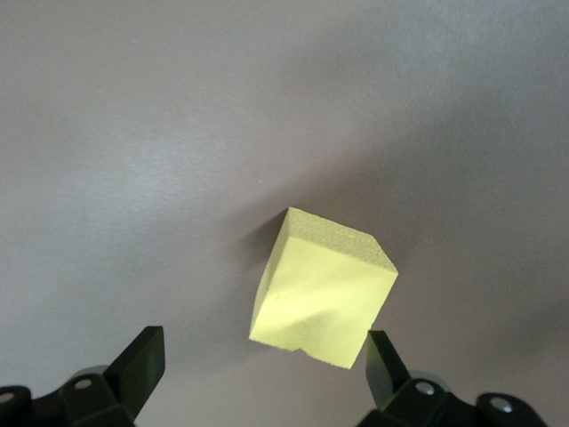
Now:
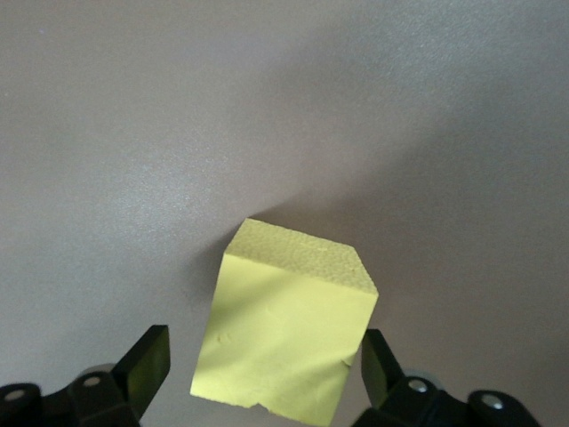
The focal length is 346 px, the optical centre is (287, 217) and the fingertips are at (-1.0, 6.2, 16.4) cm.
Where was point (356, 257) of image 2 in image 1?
[377, 244]
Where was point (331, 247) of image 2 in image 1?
[357, 235]
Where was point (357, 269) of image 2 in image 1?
[380, 254]
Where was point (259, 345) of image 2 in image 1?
[305, 305]
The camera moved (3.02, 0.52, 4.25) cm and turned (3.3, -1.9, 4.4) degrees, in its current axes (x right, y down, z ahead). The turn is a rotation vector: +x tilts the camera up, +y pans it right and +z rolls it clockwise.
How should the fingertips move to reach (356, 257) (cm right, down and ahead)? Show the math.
In image 1: (377, 244)
Lens distortion: small
Corrected for the turn = (377, 244) rotated by (-3.3, 1.9, -4.4) degrees = (393, 257)
Shift in x = 393 − 356 = 37 px
Pixels from centre = 393 − 287 = 106 px
Depth = (focal length × move right − pixels from centre × move ahead) / shift = (346 × 3.02 − 106 × 4.25) / 37 = (1044.92 − 450.5) / 37 = 594.42 / 37 = 16.1 cm
Right of the camera = (x − centre x) × depth / focal length = (356 − 287) × 16.1 / 346 = 3.2 cm
Down from the camera = (y − centre y) × depth / focal length = (257 − 217) × 16.1 / 346 = 1.9 cm
From the fingertips = (right, down, depth) − fingertips = (3.2, 1.9, 16.1) − (-1.0, 6.2, 16.4) = (4.2, -4.3, -0.3) cm
If I closed now, would that point be between the fingertips? no
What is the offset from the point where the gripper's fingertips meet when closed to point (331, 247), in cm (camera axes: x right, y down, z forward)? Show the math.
In image 1: (357, 235)
Lens distortion: small
Corrected for the turn = (357, 235) rotated by (-3.3, 1.9, -4.4) degrees = (371, 249)
Shift in x = 371 − 331 = 40 px
Pixels from centre = 371 − 287 = 84 px
Depth = (focal length × move right − pixels from centre × move ahead) / shift = (346 × 3.02 − 84 × 4.25) / 40 = (1044.92 − 357) / 40 = 687.92 / 40 = 17.2 cm
Right of the camera = (x − centre x) × depth / focal length = (331 − 287) × 17.2 / 346 = 2.2 cm
Down from the camera = (y − centre y) × depth / focal length = (247 − 217) × 17.2 / 346 = 1.5 cm
From the fingertips = (right, down, depth) − fingertips = (2.2, 1.5, 17.2) − (-1.0, 6.2, 16.4) = (3.2, -4.7, 0.8) cm
If I closed now, would that point be between the fingertips? no
